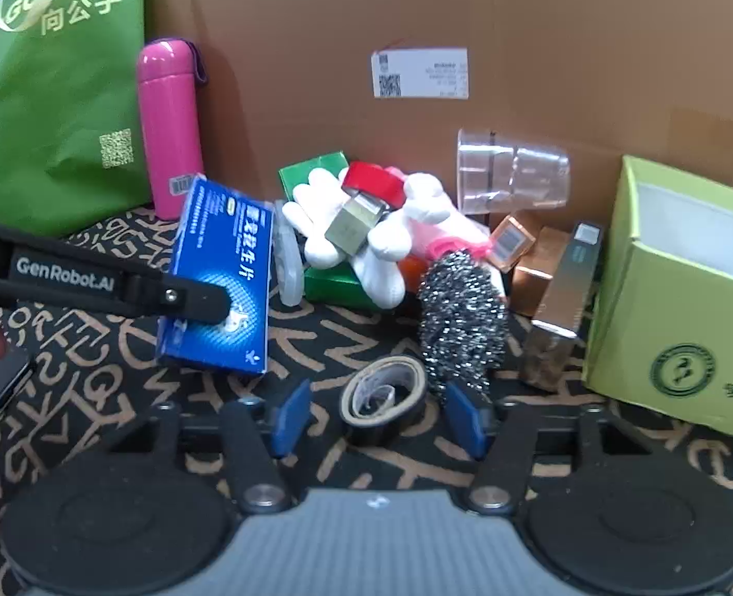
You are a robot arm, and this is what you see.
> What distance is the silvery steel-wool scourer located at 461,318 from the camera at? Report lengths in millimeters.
172 millimeters.
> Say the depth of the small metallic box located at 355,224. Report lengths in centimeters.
22.0 centimeters.
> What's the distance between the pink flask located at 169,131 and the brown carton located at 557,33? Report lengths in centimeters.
36.6 centimeters.
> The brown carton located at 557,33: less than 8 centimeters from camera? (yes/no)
No.
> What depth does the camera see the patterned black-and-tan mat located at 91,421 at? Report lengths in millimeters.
167 millimeters.
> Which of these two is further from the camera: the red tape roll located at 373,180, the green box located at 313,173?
The green box.
